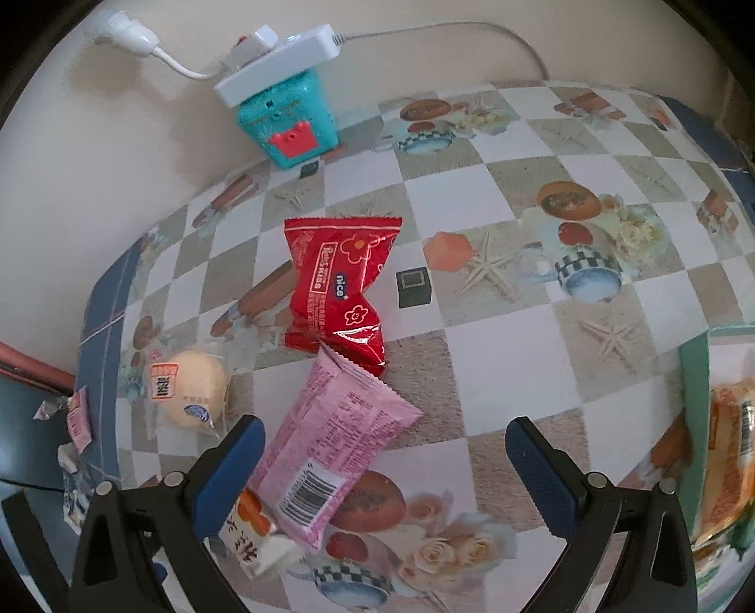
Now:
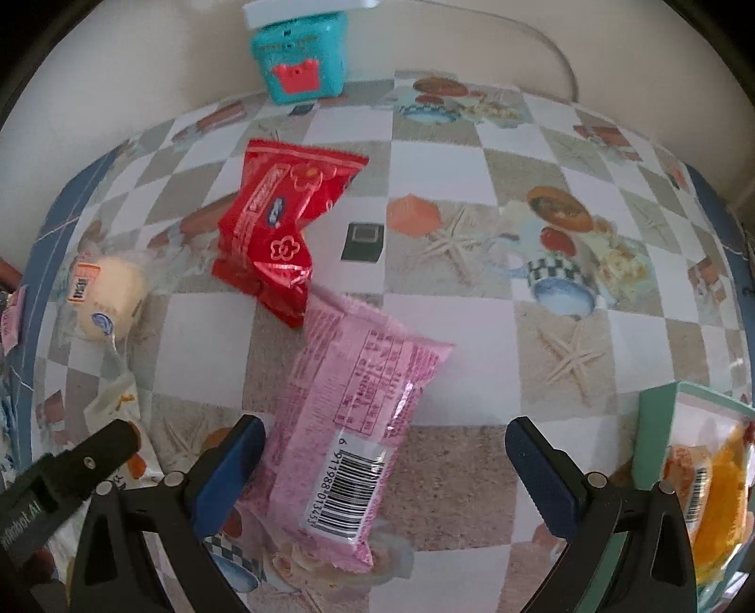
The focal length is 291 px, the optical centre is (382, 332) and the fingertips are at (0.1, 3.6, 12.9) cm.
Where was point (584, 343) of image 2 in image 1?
[619, 320]
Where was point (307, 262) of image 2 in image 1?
[375, 320]
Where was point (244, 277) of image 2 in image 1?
[321, 344]
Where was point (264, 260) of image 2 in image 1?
[341, 329]
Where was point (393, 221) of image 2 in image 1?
[432, 261]
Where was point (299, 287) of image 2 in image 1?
[376, 343]
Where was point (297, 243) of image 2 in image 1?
[365, 308]
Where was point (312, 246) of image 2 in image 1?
[375, 305]
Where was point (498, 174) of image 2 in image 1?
[506, 185]
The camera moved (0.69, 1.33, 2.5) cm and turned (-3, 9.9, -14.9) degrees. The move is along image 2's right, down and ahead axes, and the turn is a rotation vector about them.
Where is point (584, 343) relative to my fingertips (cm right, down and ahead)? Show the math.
Same point in image 1: (619, 320)
Lens distortion: too large to triangulate
Estimated depth ≈ 12.9 cm
Right of the camera ≈ 10.9 cm
Down from the camera ≈ 0.6 cm
From the fingertips = (right, down, depth) − fingertips = (10.9, 0.6, 12.9) − (0.1, 3.6, 12.9) = (10.8, -3.0, 0.0) cm
Would closing now pinch that exact spot? no
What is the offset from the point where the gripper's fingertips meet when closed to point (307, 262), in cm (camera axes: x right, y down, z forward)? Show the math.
Same point in image 1: (375, 320)
Lens distortion: too large to triangulate
Estimated depth ≈ 12.5 cm
Right of the camera ≈ -3.4 cm
Down from the camera ≈ -3.1 cm
From the fingertips = (right, down, depth) − fingertips = (-3.4, -3.1, 12.5) − (0.1, 3.6, 12.9) = (-3.5, -6.7, -0.4) cm
Would closing now pinch that exact spot? no
